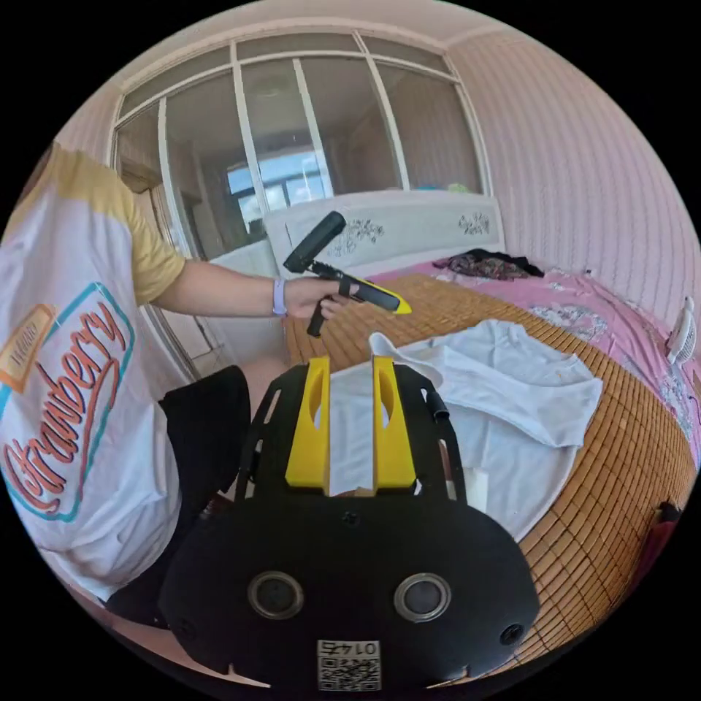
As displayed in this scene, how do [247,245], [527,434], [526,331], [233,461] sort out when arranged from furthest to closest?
[247,245] → [526,331] → [233,461] → [527,434]

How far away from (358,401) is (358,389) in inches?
1.42

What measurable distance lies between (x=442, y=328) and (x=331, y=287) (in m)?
0.437

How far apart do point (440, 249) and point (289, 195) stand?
1.093m

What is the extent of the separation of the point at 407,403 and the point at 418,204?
1557mm

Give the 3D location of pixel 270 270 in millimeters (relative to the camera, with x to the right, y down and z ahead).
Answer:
(-516, -565, 1180)

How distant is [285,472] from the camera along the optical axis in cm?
6.1

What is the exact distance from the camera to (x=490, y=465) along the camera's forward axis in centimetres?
25.8

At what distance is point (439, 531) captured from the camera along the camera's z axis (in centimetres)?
3.9

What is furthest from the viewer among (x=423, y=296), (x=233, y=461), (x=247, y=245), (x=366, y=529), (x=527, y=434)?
(x=247, y=245)

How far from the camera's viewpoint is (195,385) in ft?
1.234

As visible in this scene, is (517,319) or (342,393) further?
(517,319)

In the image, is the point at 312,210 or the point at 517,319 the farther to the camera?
the point at 312,210

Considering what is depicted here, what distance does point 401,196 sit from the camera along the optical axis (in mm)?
1081

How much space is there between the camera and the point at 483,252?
1.134m

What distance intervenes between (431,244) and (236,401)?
149.9cm

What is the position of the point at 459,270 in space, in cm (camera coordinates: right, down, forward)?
(66.0, -54.2, 108.8)

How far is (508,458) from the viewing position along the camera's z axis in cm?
25.5

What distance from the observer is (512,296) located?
735 mm

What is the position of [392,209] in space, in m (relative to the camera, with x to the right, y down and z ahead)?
(0.263, -0.961, 1.105)

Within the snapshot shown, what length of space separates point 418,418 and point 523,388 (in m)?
0.448

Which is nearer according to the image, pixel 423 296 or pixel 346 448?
pixel 346 448

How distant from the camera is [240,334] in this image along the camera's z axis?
4.313ft
